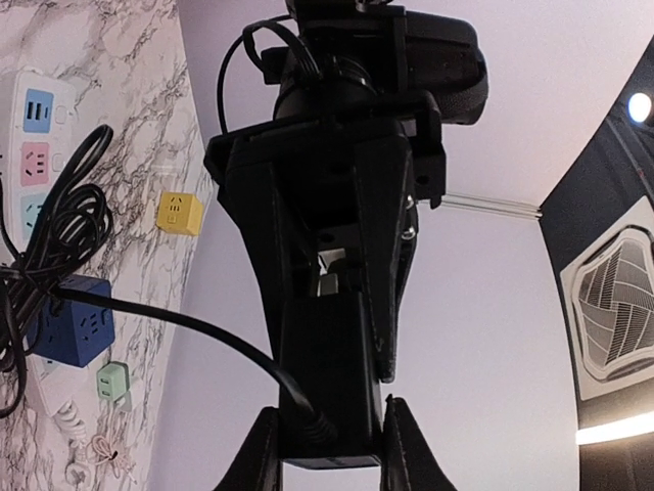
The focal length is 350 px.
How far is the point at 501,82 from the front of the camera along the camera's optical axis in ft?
2.022

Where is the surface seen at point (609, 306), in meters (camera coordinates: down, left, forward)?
(0.367, -1.689, 1.542)

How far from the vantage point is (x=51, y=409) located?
9.37 inches

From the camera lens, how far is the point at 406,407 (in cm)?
8.8

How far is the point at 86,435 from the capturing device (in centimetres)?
32.8

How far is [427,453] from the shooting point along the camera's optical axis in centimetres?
6.7

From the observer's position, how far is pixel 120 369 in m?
0.389

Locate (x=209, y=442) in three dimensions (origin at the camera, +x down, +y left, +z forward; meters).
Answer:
(0.380, 0.208, 0.578)

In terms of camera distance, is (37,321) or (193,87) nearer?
(37,321)

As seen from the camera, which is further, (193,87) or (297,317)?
(193,87)

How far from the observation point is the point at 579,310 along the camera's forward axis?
5.883ft

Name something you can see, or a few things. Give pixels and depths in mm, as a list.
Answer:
- black block (327,378): 88 mm

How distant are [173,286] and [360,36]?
581 millimetres

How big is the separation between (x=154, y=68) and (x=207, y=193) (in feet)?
1.313

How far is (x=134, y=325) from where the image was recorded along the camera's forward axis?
1.570 feet

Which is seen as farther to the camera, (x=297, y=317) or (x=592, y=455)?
(x=592, y=455)

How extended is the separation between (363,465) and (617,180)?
250.2 cm
